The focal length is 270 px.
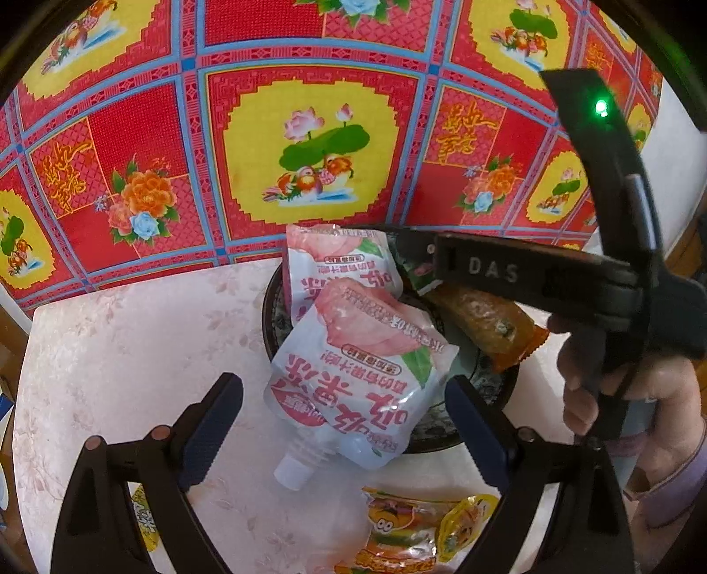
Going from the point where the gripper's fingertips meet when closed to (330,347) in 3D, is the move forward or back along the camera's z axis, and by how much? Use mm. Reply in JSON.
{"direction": "back", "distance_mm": 19}

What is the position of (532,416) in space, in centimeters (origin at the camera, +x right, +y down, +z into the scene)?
(13.5, 8.2, 14.4)

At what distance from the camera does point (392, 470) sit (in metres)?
0.124

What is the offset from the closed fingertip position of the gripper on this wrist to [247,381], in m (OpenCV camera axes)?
(-0.056, 0.013, 0.017)

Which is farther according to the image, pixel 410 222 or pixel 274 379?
pixel 410 222

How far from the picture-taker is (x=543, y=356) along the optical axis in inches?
6.86

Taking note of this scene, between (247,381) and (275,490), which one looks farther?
(247,381)

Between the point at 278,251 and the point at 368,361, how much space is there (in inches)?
5.58

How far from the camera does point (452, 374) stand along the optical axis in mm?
159

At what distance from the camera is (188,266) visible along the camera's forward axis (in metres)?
0.201

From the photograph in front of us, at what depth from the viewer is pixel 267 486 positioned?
112 millimetres

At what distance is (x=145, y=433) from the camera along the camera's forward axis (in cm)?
11.4

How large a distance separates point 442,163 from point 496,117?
0.065 meters

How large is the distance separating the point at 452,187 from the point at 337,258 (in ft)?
0.425

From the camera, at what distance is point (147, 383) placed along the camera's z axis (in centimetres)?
13.3

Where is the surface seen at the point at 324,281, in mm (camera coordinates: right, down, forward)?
(-10, -10, 150)

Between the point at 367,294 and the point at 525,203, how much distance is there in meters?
0.247

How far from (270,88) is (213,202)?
8.8 cm

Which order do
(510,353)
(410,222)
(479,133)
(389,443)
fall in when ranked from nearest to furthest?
1. (389,443)
2. (510,353)
3. (479,133)
4. (410,222)

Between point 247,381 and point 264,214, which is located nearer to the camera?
point 247,381

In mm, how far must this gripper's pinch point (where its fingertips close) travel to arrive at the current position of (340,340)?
25

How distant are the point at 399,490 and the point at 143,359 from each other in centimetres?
17.7

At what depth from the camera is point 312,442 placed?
4.27 inches

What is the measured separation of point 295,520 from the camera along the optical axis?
102 mm

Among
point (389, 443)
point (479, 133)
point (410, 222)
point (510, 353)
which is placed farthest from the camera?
point (410, 222)

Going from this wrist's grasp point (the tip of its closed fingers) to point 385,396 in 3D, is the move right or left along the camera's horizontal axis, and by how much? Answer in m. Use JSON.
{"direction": "right", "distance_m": 0.018}

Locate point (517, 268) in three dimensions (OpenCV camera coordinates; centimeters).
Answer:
(5.6, -1.0, 7.3)
